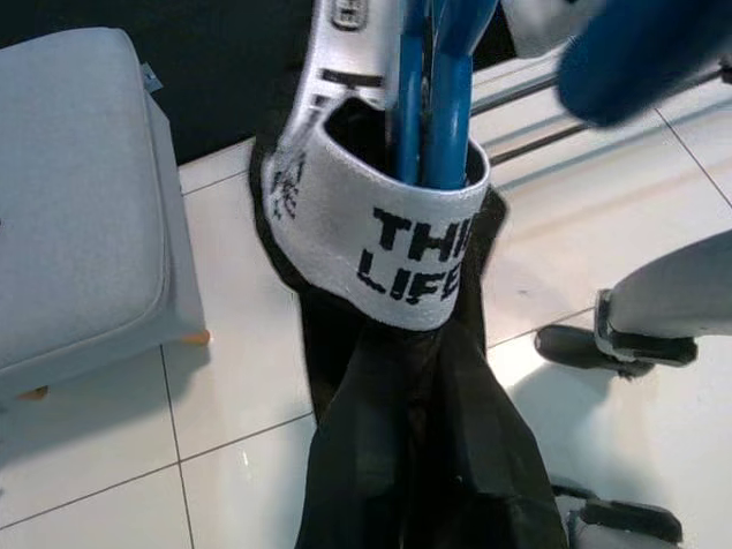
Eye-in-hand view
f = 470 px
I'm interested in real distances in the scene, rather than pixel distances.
Prompt: How far is the spot at pixel (534, 320) away from the spot at pixel (31, 428)? A rough figure will do.
Response: The distance from the spot at pixel (534, 320) to the spot at pixel (31, 428) is 91 centimetres.

Prompt: How far is the spot at pixel (546, 292) away from the spot at pixel (606, 475)? A rough figure will do.
Response: The distance from the spot at pixel (546, 292) to the spot at pixel (606, 475) is 29 centimetres.

Prompt: How far is the spot at pixel (77, 228) away from the spot at pixel (535, 288)? A rough figure will do.
Response: The distance from the spot at pixel (77, 228) to the spot at pixel (535, 288) is 69 centimetres.

Prompt: Relative to the spot at pixel (606, 475), how far back does the spot at pixel (31, 428) sit? A rough figure will do.
Response: Taking the spot at pixel (606, 475) as the reference, the spot at pixel (31, 428) is farther away by 17 centimetres.

Prompt: Judge whether the spot at pixel (77, 228) lies more than 30 centimetres away from the camera.
Response: yes

Prompt: please estimate depth for the spot at pixel (534, 320)
A rough figure will do.
Response: The distance from the camera to the spot at pixel (534, 320) is 78 centimetres.

Prompt: Depth reading at the spot at pixel (50, 296)? A rough figure will do.
Response: The camera depth at the spot at pixel (50, 296) is 54 centimetres.

